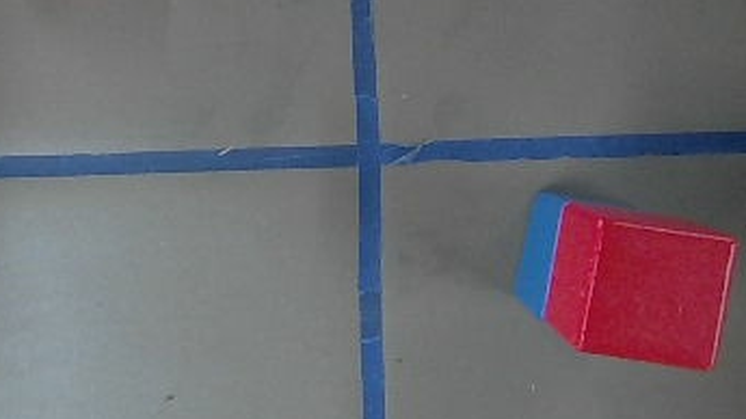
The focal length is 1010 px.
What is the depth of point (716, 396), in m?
0.451
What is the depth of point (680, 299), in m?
0.352
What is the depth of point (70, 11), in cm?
45.0
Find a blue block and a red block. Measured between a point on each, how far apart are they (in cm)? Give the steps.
Blue block: pixel (545, 217), depth ~ 42.0 cm
Red block: pixel (643, 281), depth ~ 35.2 cm
Gap across the image ~ 2.5 cm
Depth gap = 42.0 - 35.2 = 6.8 cm
Straight-line distance = sqrt(gap across the image**2 + depth gap**2) = sqrt(2.5**2 + 6.8**2) = 7.2 cm
